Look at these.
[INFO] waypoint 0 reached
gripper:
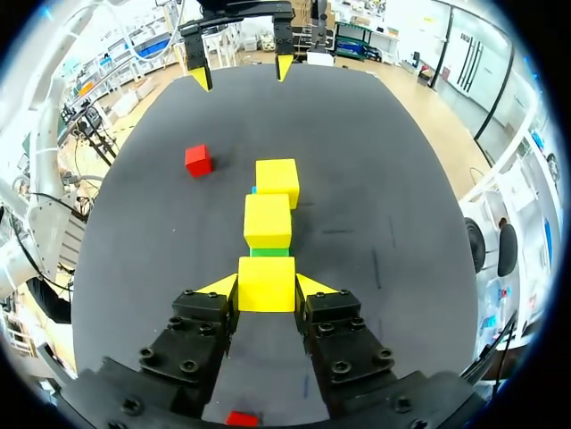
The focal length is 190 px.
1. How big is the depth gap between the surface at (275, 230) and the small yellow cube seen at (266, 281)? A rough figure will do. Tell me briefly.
by 2 centimetres
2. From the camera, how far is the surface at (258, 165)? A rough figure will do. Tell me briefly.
Somewhere near 14 centimetres.
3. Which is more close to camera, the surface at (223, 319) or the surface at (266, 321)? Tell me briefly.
the surface at (223, 319)
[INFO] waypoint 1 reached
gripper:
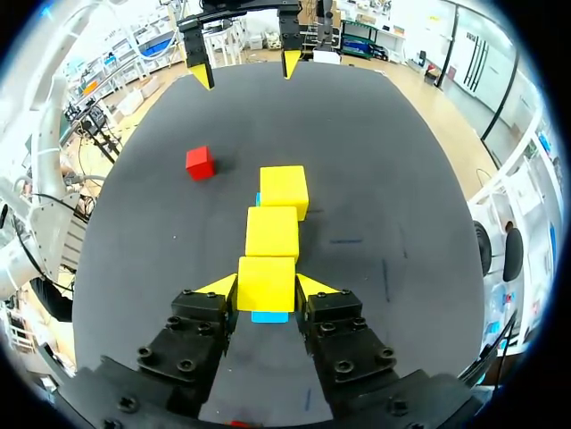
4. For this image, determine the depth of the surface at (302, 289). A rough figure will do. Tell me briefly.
9 centimetres.
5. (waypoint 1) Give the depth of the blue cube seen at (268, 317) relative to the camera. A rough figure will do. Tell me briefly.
Approximately 13 centimetres.
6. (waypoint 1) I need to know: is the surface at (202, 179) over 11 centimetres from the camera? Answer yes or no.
Yes.
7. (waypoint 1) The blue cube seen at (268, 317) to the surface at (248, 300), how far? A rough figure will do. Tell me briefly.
It comes to 6 centimetres.
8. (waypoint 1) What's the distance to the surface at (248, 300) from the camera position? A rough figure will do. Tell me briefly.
Around 8 centimetres.
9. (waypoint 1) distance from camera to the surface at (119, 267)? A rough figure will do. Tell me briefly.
The depth is 18 centimetres.
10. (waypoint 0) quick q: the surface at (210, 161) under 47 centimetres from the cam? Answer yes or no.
Yes.
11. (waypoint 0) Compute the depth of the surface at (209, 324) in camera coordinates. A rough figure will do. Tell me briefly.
6 centimetres or so.
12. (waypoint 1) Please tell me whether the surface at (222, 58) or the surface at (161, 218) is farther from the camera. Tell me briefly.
The surface at (222, 58) lies farther out.
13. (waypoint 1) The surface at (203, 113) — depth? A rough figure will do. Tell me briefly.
Looks like 32 centimetres.
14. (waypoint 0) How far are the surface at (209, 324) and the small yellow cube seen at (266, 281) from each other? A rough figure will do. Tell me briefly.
4 centimetres
